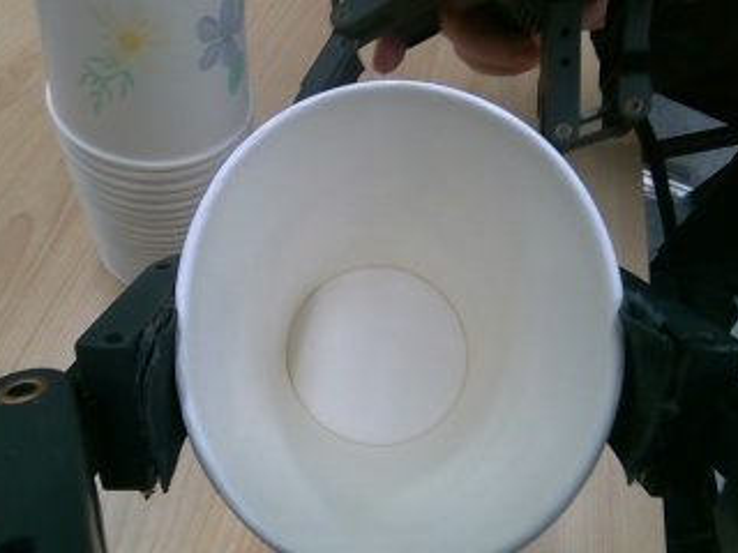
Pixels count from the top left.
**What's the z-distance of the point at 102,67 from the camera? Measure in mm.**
136 mm.

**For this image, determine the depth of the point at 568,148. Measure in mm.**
179 mm.

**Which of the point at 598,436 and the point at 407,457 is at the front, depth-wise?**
The point at 598,436.

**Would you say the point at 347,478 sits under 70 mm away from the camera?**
No.

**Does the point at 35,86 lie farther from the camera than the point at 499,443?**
Yes.

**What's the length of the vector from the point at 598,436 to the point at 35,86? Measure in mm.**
339 mm.

